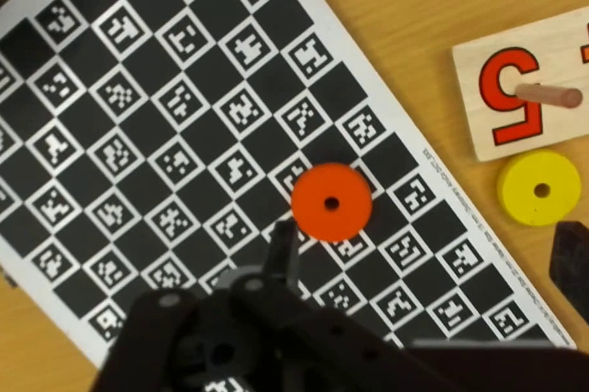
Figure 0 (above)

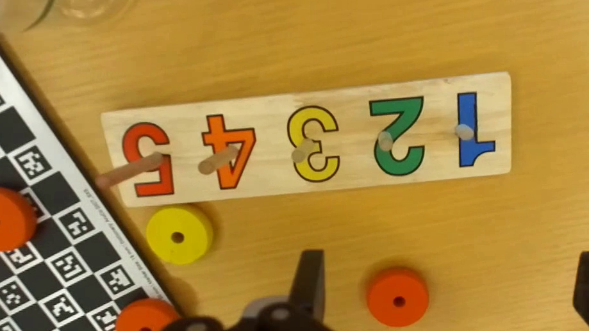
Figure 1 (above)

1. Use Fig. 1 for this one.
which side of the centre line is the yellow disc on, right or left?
left
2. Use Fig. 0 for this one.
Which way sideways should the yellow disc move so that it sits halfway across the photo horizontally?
left
